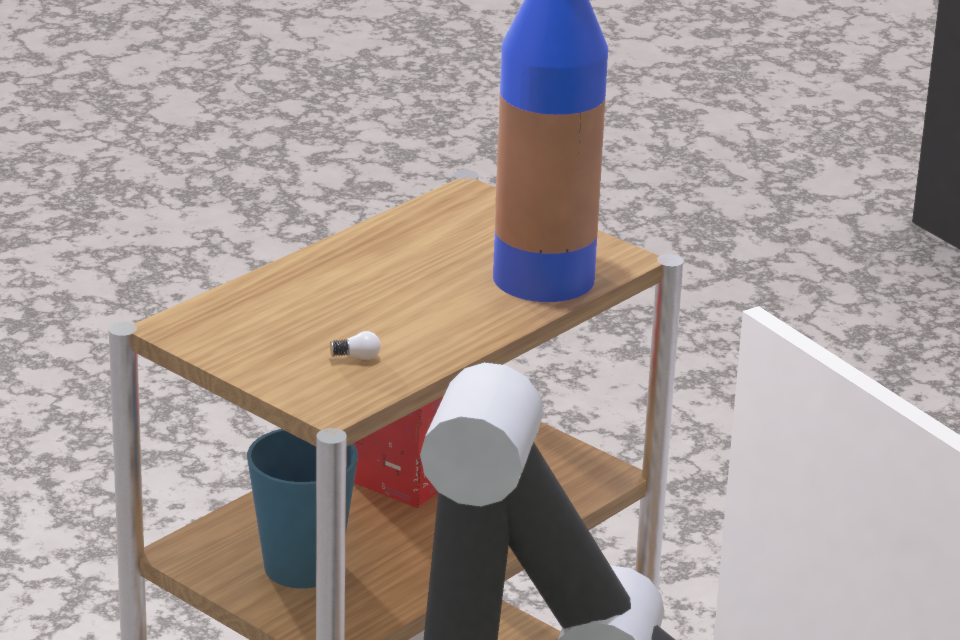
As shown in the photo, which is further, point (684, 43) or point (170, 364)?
point (684, 43)

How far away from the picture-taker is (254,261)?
15.969 ft

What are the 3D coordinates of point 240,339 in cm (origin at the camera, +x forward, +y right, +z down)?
(191.2, -17.0, 1.4)

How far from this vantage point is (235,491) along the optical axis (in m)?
4.186

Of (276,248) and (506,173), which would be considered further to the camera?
(276,248)

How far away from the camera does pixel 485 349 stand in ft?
6.267

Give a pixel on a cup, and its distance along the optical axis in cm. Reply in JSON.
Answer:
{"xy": [289, 504], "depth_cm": 193.3}

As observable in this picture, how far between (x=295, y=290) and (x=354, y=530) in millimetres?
199

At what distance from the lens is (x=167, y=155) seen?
524.8 cm

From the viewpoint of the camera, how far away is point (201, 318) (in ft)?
6.355

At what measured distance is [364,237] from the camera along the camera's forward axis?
205.8cm

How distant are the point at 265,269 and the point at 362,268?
72mm

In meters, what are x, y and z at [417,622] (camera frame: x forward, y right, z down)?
(1.953, -0.045, 0.219)

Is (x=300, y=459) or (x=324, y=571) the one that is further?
(x=300, y=459)

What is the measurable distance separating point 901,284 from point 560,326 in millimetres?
2993

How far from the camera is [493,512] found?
1.640 meters

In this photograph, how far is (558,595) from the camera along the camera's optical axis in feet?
5.567

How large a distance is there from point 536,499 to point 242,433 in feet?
8.939
